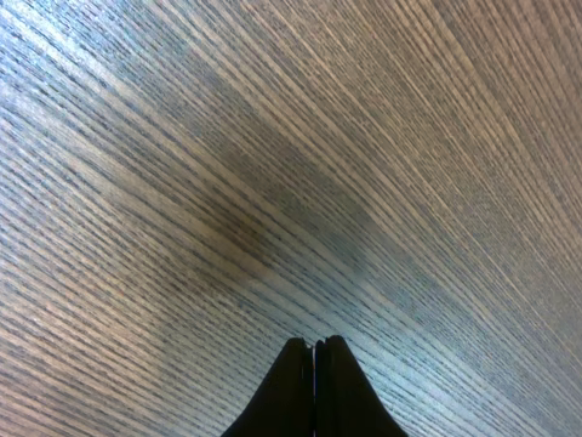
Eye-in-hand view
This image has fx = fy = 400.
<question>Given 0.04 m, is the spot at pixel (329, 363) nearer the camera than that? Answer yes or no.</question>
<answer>No</answer>
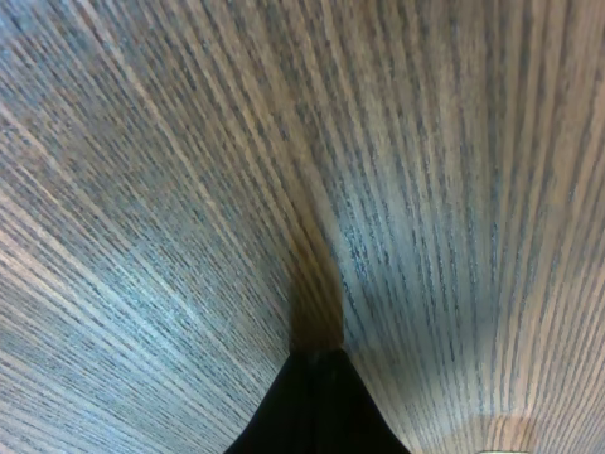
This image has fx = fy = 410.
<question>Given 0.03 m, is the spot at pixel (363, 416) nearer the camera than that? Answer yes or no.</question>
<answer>No</answer>
